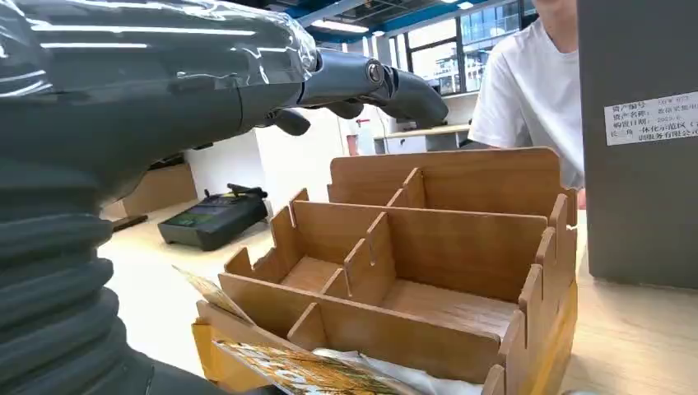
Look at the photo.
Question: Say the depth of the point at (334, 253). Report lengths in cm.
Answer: 31.1 centimetres.

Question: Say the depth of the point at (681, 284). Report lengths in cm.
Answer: 28.8 centimetres.

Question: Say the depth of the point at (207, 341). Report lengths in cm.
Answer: 26.1 centimetres.

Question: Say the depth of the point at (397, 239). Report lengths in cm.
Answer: 26.0 centimetres.

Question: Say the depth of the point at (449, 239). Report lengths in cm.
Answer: 23.7 centimetres.

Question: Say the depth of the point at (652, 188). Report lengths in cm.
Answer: 26.4 centimetres.

